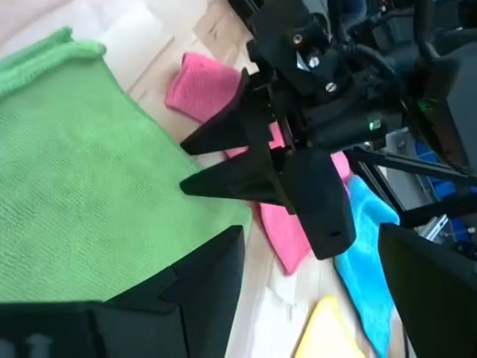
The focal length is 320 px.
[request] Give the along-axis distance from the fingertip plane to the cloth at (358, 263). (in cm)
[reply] 26.8
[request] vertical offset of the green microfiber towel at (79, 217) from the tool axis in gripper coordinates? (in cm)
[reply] down 2.2
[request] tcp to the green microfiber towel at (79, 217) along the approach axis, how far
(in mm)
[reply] 61
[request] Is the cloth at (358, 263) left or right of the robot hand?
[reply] right
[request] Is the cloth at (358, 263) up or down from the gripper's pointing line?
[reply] down
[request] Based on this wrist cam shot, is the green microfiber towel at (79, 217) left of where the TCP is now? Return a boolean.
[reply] true
